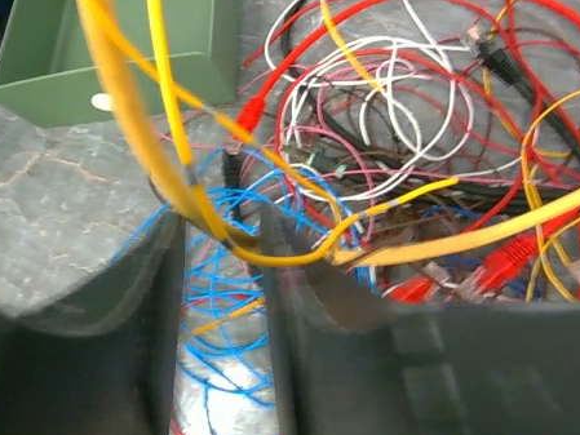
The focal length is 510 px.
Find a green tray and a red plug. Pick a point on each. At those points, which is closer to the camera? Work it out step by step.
Green tray: at (44, 79), depth ≈ 35.8 cm
Red plug: at (507, 262), depth ≈ 25.0 cm
Comparison: 25.0 < 35.8
Closer: red plug
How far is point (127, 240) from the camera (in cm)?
36.3
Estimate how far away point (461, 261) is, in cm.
26.8
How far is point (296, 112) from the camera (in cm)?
34.2
